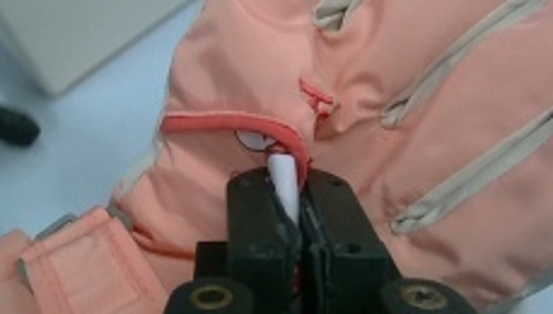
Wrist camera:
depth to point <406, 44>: 11.8 centimeters.
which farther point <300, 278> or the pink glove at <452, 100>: The pink glove at <452, 100>.
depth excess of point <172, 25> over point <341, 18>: 20.1 centimeters.
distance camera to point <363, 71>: 12.2 centimeters.
